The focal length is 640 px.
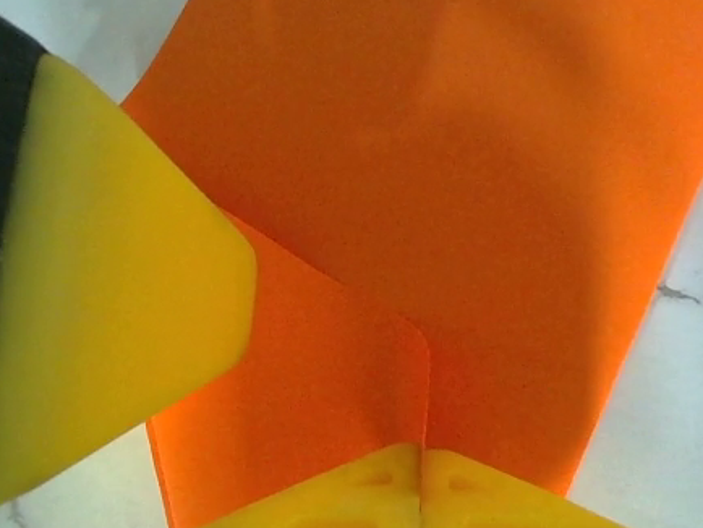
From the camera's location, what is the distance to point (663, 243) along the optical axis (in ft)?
0.30

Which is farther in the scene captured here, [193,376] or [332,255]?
[332,255]

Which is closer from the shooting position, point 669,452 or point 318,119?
point 669,452

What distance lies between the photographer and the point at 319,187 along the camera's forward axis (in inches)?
4.29

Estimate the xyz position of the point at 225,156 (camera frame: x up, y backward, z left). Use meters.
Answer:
(0.019, -0.115, 0.022)

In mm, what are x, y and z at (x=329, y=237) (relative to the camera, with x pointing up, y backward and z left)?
(5, -107, 3)

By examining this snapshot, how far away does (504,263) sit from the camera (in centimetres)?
9.8

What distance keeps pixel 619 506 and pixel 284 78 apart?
88 mm

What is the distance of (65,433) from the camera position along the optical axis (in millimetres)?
53

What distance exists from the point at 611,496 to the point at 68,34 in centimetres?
12.9

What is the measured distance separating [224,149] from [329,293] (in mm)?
33

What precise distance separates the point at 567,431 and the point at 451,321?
0.02 metres

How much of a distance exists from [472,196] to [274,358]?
0.04 m

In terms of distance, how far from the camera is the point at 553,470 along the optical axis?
0.09 metres

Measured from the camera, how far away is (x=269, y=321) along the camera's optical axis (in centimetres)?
10.7

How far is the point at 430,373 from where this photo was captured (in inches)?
3.88

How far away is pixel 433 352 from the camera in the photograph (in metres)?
0.10

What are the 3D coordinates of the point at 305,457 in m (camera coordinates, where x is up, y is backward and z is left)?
(-0.030, -0.102, 0.007)

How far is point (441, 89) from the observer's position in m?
0.11

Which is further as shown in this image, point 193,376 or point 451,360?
point 451,360

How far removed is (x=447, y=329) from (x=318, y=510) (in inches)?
1.42
